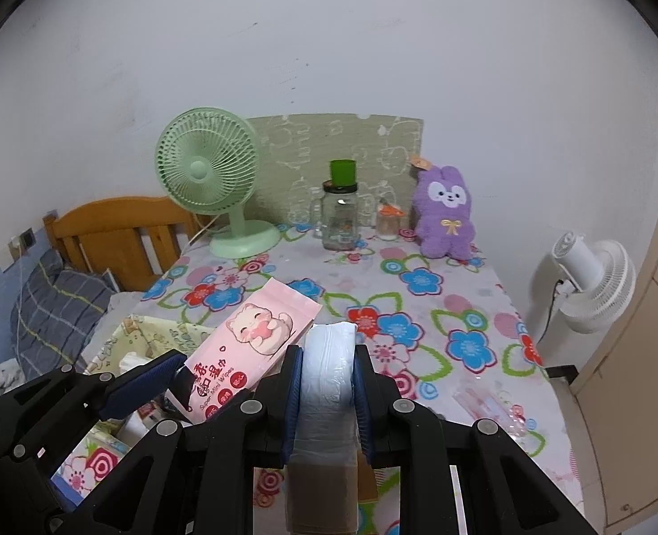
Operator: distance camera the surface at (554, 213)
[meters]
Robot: I'd estimate 0.59 meters.
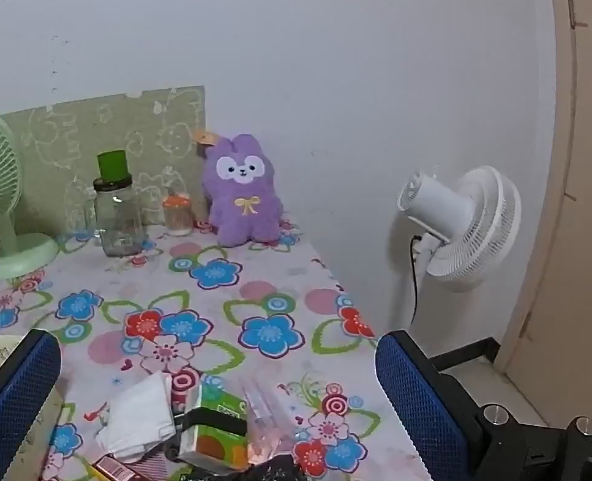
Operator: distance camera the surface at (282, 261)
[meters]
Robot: I'd estimate 0.63 meters.
